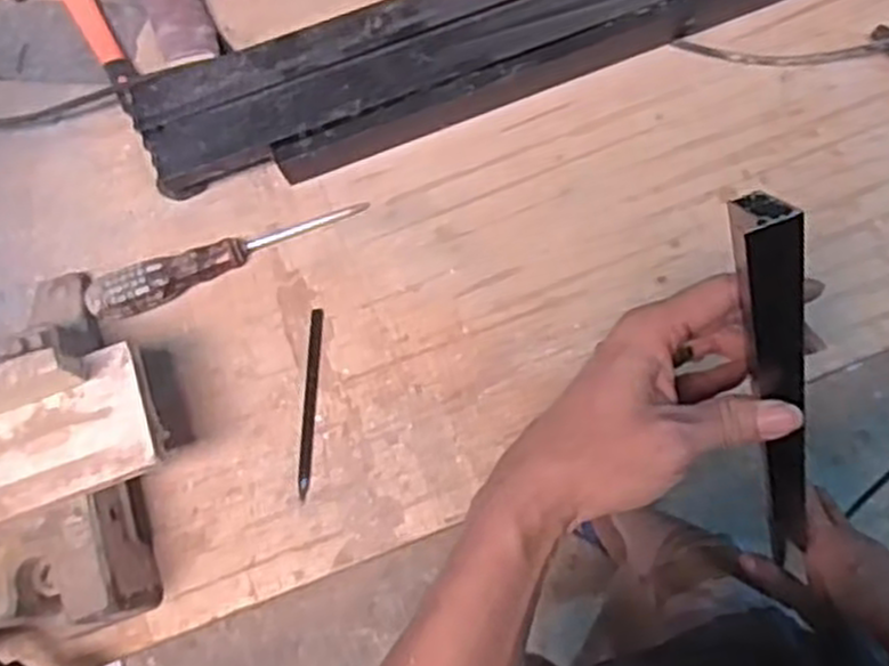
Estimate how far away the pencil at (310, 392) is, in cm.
65.4
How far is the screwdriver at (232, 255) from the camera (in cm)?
67.6
